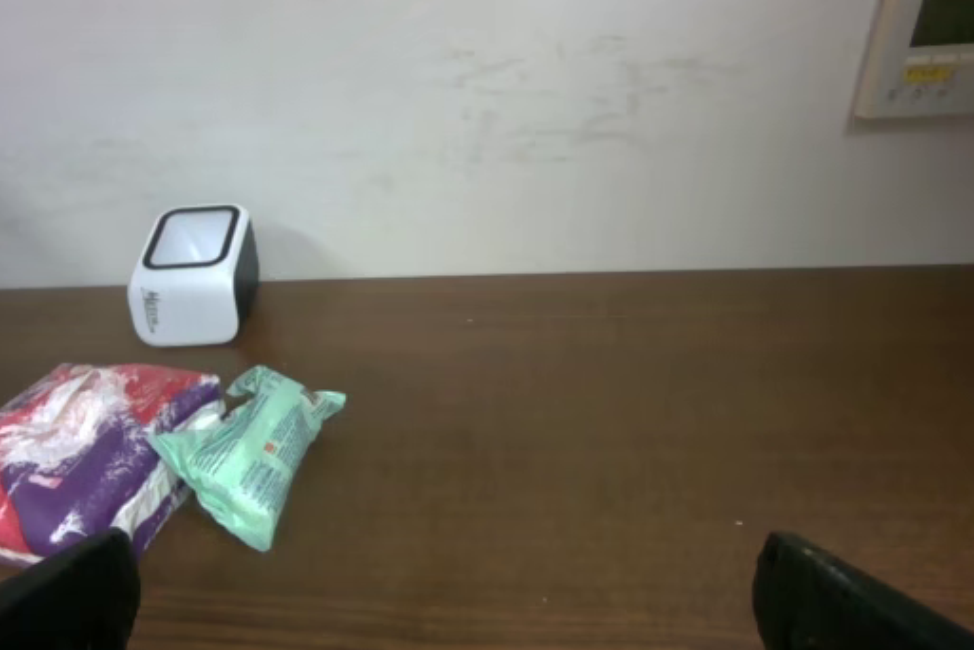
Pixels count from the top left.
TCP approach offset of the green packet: 20 centimeters
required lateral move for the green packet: Left
